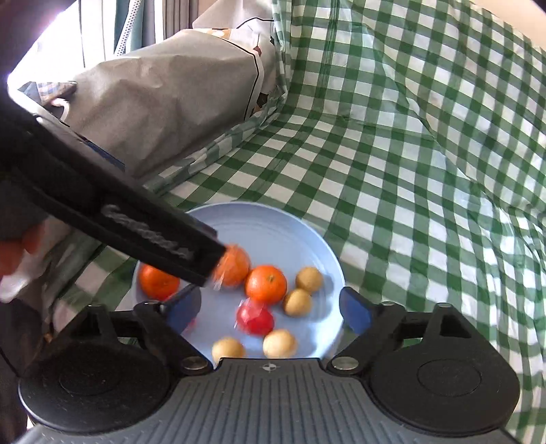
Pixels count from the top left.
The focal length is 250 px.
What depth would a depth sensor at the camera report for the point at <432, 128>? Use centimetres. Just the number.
40.7

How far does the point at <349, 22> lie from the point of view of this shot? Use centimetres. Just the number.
39.2

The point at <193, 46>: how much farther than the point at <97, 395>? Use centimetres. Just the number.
29.5

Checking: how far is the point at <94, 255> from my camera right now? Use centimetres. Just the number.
23.0

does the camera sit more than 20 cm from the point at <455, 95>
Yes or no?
Yes

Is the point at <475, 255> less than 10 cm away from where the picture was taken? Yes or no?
No

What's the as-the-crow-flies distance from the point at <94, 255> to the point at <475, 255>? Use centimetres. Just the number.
52.3

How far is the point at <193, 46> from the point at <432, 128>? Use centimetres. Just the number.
47.1

